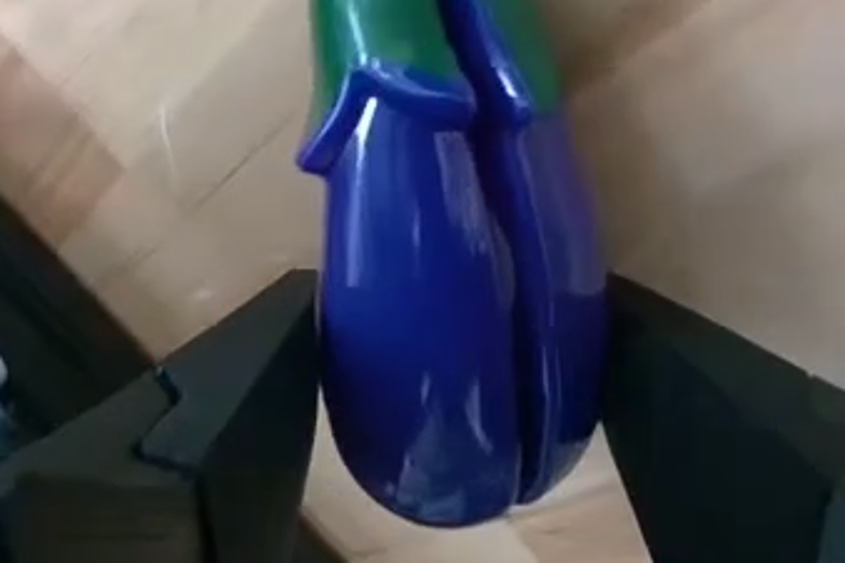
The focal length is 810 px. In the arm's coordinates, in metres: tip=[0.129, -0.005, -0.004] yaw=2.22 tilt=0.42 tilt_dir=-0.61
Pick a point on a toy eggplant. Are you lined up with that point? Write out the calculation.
Toy eggplant: pixel (452, 270)
Spot straight below the gripper: (458, 305)
Gap right in the picture ~ 0.006 m
Gap up in the picture ~ 0.022 m
Picture right, in the arm's axes = (cos(yaw), sin(yaw)) = (cos(2.22), sin(2.22)) = (-0.605, 0.797)
Picture up, in the arm's axes = (-sin(yaw), cos(yaw)) = (-0.797, -0.605)
Move = gap right * picture right + gap up * picture up = 0.006 * (-0.605, 0.797) + 0.022 * (-0.797, -0.605) = (-0.021, -0.009) m
Target = tip + move = (0.129, -0.005) + (-0.021, -0.009) = (0.108, -0.014) m
Length of the move = sqrt((-0.021)**2 + (-0.009)**2) = 0.023 m
Lined up (within 0.02 m)? 0.023 >= 0.02, so no
